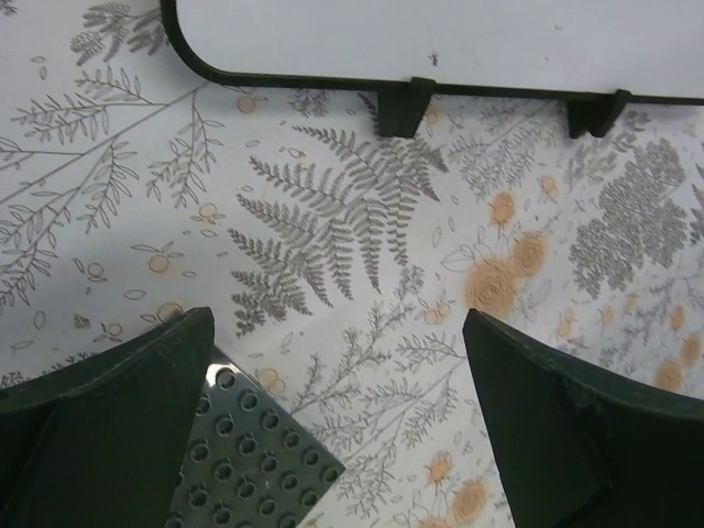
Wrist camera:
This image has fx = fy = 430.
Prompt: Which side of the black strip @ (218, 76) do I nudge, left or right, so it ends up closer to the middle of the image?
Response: left

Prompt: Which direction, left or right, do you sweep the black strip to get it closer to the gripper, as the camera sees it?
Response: right

